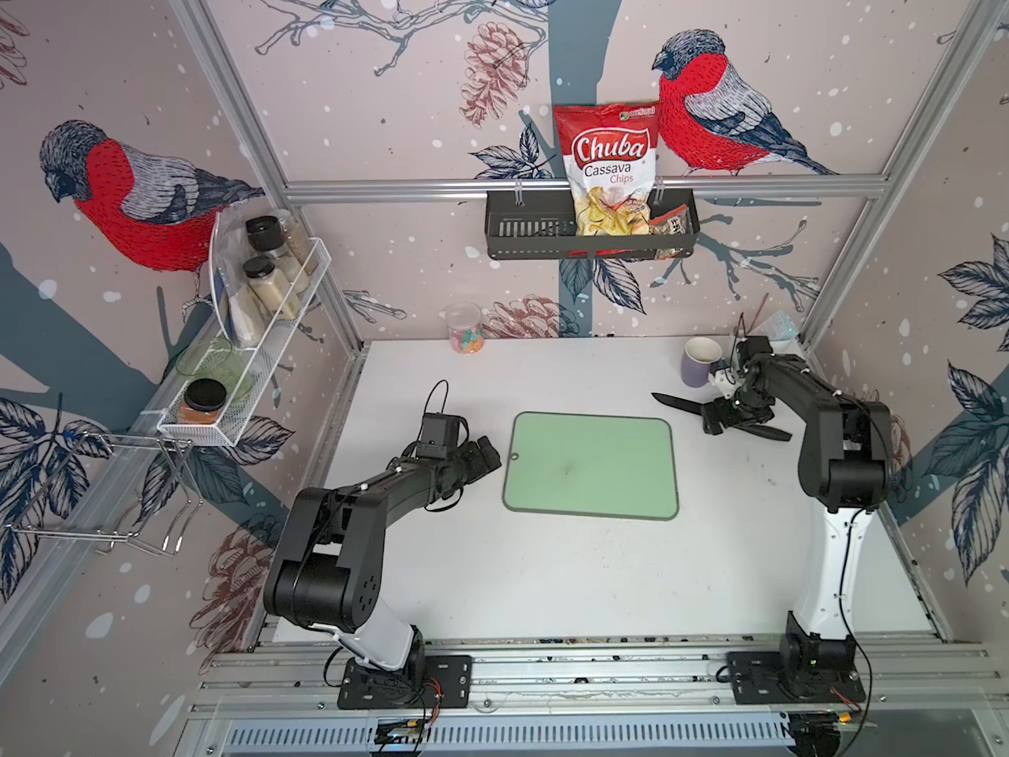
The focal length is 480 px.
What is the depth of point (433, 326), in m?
1.227
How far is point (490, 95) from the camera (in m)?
0.851
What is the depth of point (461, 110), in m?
0.865
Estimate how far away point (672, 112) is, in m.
0.879
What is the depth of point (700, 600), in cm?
83.4
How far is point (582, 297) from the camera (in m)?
1.202
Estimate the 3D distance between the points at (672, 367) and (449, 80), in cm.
75.9
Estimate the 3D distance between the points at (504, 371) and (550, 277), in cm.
25.8
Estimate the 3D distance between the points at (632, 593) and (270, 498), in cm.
71.5
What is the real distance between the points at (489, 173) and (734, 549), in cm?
86.5
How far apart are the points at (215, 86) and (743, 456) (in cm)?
117.6
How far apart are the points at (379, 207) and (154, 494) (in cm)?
65.2
